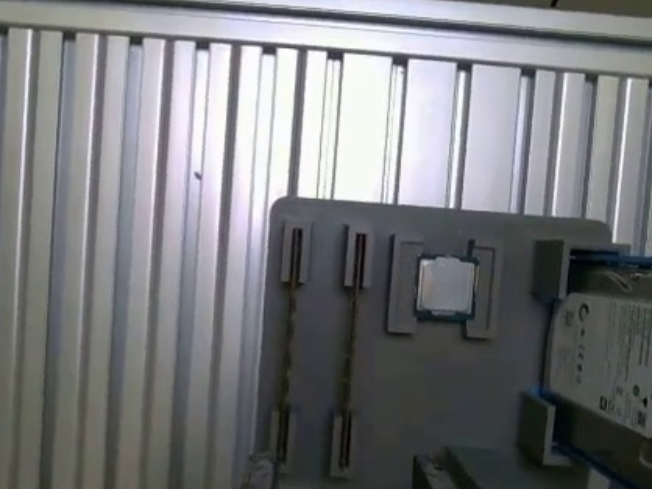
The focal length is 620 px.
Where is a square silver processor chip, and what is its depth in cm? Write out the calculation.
Location: (445, 292)
Edges: (444, 319), (448, 257)
Size in the image = √((448 - 444)² + (319 - 257)²) = 62 px
Physical size ≈ 3.7 cm
Distance = focal length × physical size / size in the image = 620 × 3.7 / 62 = 37.0 cm
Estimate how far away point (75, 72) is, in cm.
36.6
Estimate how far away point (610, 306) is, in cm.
30.3
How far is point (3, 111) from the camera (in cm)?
36.6
